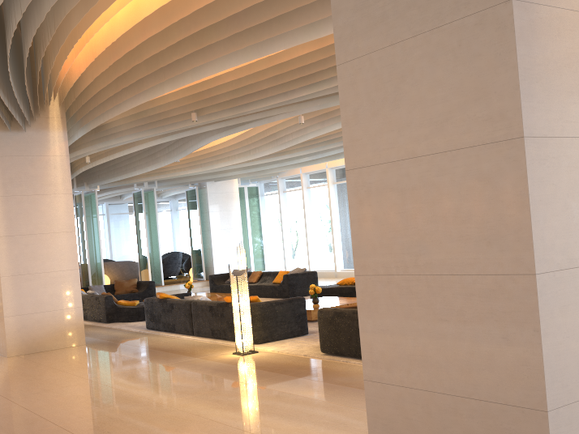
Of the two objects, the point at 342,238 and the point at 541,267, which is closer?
the point at 541,267

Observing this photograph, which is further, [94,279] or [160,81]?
[94,279]

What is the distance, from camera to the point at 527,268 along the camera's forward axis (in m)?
3.29

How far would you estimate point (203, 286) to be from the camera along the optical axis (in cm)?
2426

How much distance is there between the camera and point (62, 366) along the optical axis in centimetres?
967

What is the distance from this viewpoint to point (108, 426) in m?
6.17

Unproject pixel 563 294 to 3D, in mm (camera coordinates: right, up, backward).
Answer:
(1284, -363, -3375)

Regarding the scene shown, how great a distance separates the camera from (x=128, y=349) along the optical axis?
1077 cm

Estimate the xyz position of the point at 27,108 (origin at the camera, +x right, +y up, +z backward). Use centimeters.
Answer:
(-401, 165, -1097)

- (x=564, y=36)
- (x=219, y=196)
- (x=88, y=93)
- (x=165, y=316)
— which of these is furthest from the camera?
(x=219, y=196)

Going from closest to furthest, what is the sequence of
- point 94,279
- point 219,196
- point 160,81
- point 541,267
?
point 541,267
point 160,81
point 94,279
point 219,196

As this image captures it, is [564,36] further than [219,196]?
No

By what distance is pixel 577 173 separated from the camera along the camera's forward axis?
11.5 ft

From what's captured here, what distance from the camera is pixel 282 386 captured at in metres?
7.20

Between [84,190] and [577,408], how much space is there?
2044 centimetres

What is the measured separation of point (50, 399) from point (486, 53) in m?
6.00

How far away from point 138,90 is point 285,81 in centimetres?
206

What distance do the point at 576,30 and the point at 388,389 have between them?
7.02 ft

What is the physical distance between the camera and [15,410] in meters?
7.10

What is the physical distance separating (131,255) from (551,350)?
93.5 feet

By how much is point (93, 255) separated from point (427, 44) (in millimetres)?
20269

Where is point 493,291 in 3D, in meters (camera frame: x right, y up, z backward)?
(0.98, -0.36, -3.46)

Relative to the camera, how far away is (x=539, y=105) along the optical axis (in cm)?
336
